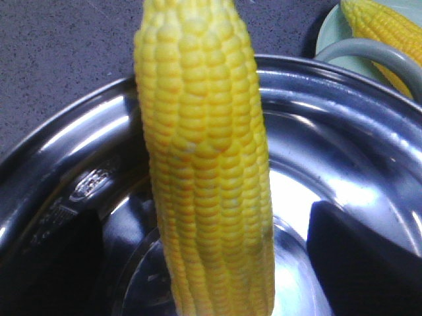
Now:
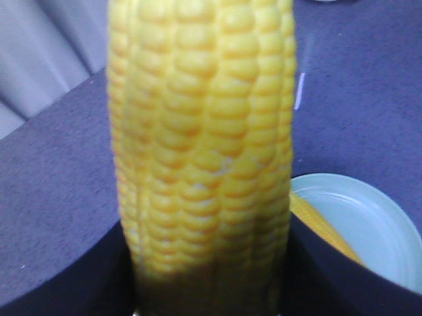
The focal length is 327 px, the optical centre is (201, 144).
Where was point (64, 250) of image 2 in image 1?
[23, 117]
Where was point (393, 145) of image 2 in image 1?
out of view
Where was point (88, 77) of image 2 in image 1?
out of view
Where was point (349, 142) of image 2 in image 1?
out of view
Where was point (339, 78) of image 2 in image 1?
out of view
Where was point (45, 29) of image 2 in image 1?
out of view
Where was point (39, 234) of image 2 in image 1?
out of view
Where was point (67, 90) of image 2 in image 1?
out of view
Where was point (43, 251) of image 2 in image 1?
out of view
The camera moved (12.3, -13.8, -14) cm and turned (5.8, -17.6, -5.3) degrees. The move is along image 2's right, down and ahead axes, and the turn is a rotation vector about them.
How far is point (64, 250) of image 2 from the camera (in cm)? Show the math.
Same point in image 1: (23, 117)
Lens distortion: small
With the camera's turn undone = (23, 117) rotated by (-5.8, 17.6, 5.3) degrees = (139, 141)
Disparity in y = 141 − 250 = -109 px
Pixels from centre = 141 − 144 = -3 px
Depth = (focal length × move down − pixels from centre × move ahead) ÷ disparity = (327 × (-13.8) − (-3) × (-14)) ÷ (-109) = (-4512.6 − 42) ÷ (-109) = -4554.6 ÷ (-109) = 41.8 cm
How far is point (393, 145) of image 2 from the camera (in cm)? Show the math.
Same point in image 1: out of view, so can't triangulate
Depth by eye ≈ 43.8 cm
